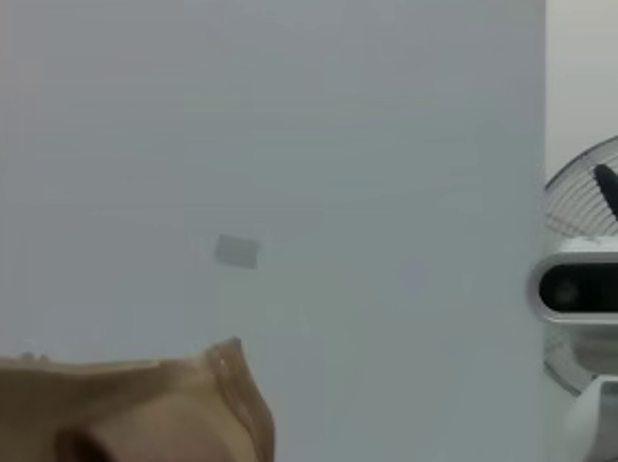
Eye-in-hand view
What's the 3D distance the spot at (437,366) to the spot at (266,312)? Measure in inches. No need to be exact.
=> ~5 inches
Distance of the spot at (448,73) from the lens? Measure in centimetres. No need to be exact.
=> ~94 centimetres
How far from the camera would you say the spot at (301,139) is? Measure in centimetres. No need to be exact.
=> ~96 centimetres
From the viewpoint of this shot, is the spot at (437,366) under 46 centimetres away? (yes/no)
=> No
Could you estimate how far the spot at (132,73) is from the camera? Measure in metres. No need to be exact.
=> ~0.99 metres
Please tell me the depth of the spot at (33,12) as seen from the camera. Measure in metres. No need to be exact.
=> ~1.01 metres
